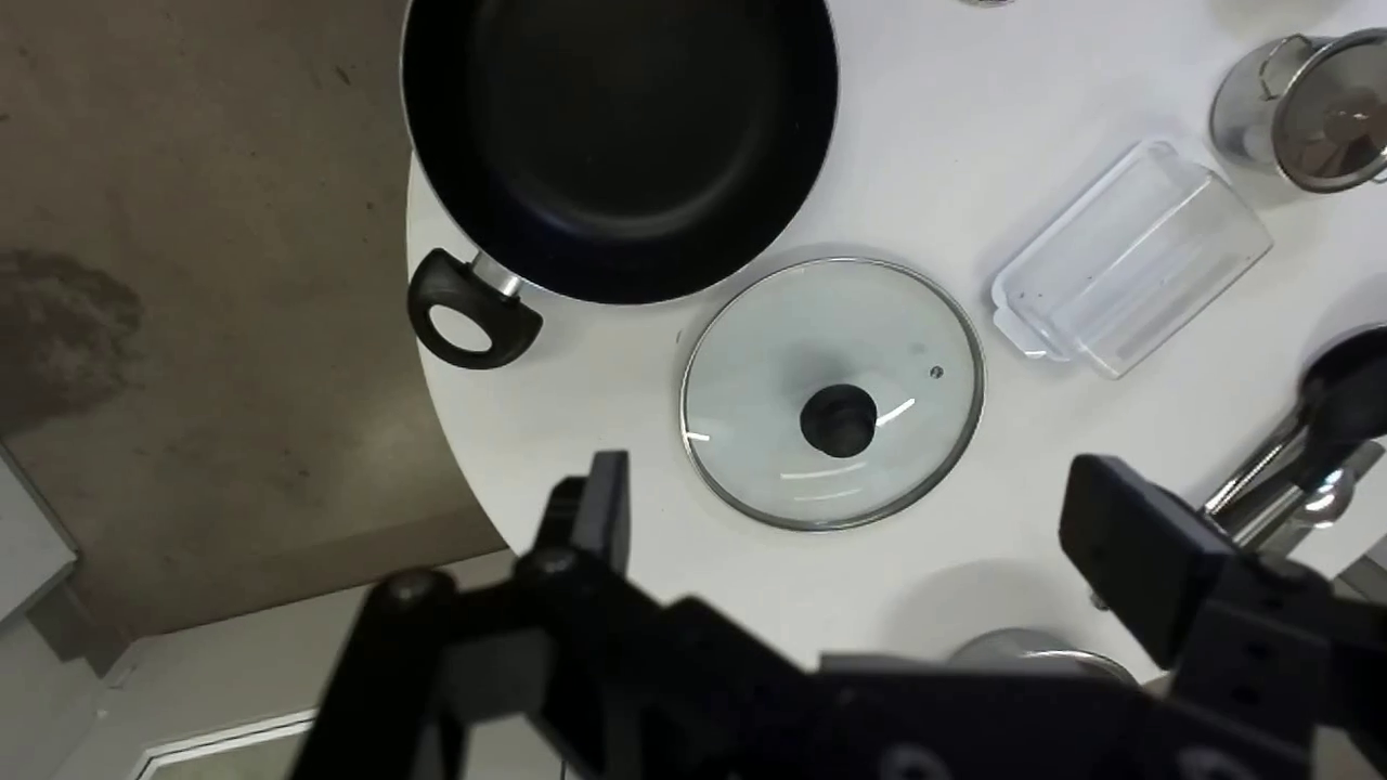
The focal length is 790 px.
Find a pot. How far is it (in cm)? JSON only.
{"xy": [617, 130], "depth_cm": 55.7}
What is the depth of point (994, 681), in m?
0.095
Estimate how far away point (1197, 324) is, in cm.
63.7
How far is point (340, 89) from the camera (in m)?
1.196
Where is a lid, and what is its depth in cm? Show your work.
Pixel: (757, 359)
Edge pixels: (681, 393), (983, 393)
Apparent span = 983 - 681 = 302 px
True span ≈ 24.6 cm
Depth = focal length · true span / apparent span = 790 · 24.6 / 302 = 64.4 cm
